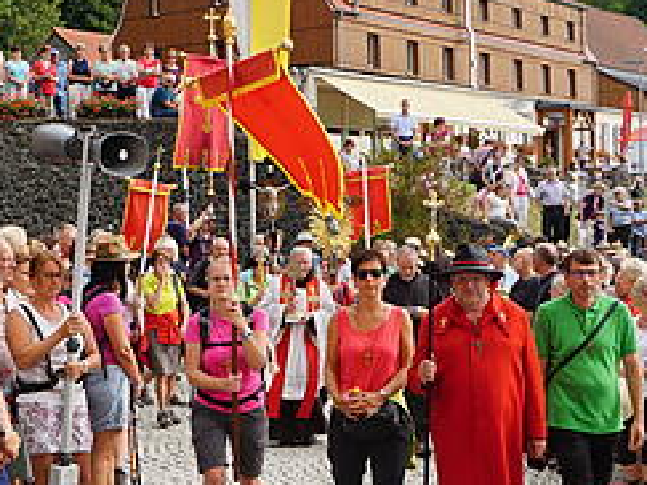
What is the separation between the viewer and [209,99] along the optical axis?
1269 cm

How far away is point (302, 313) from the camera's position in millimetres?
11071

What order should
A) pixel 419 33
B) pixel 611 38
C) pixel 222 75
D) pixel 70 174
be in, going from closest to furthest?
pixel 222 75
pixel 70 174
pixel 419 33
pixel 611 38

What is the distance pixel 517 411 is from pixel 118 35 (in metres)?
49.3

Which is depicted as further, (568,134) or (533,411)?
(568,134)

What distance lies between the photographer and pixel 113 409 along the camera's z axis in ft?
25.8

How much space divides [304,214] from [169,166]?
2950 millimetres

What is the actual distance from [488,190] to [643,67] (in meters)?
48.6

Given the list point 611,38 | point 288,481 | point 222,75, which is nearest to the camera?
point 288,481

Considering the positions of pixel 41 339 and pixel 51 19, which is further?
pixel 51 19

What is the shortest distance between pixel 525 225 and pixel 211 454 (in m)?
22.7

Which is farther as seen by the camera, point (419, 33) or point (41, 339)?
point (419, 33)

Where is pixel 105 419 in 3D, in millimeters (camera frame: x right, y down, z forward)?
(-1358, 1108, 7830)

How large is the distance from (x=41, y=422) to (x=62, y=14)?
65.5 metres

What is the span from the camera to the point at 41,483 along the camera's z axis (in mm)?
7123

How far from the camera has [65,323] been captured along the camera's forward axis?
6611mm

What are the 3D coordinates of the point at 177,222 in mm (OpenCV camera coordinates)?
(-2224, -293, 19267)

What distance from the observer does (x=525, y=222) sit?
29.1m

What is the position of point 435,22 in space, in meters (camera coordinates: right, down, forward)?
(4.73, -9.20, 53.21)

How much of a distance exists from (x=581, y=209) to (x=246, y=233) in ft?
27.3

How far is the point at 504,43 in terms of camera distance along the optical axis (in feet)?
188

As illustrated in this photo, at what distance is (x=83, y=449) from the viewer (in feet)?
24.5

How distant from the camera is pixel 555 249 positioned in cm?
1217
